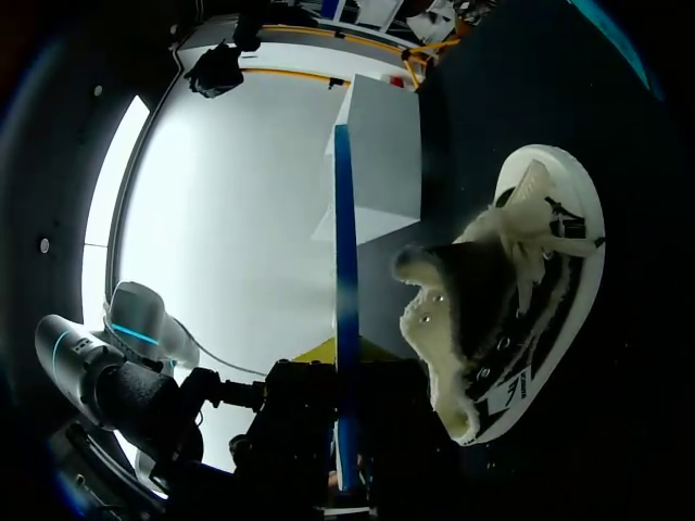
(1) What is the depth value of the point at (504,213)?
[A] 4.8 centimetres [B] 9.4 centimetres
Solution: B
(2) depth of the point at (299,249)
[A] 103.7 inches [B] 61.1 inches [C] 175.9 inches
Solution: B
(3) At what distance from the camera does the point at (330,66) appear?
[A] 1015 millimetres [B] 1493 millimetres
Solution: B
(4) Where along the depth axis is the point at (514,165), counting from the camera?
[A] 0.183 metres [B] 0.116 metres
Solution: B
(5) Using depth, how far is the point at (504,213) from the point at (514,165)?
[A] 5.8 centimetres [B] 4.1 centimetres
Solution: A
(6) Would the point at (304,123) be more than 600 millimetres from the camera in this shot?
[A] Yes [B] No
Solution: A
